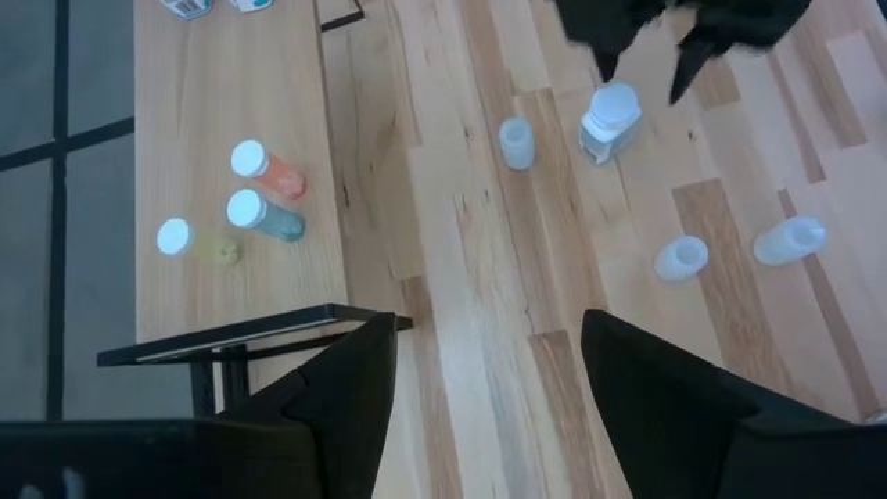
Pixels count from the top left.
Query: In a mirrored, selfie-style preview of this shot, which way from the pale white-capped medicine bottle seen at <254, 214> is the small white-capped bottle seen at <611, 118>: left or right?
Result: left
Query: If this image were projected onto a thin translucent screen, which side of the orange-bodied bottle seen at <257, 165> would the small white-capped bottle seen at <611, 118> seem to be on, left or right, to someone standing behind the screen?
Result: left
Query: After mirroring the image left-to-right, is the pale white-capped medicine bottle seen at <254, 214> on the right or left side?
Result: right
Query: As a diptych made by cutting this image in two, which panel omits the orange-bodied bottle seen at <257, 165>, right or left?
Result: right
